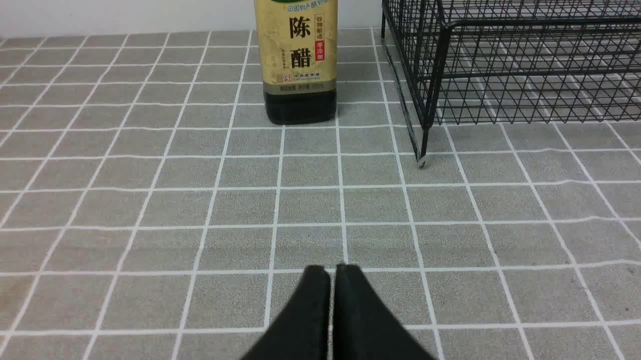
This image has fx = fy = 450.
the tall bottle located at (299, 60) range from camera:
36.5 centimetres
depth of the point at (221, 284):
28.2 centimetres
nearer item, the point at (111, 176) vs the point at (446, 110):
The point at (111, 176)
depth to the point at (88, 102):
43.7 centimetres
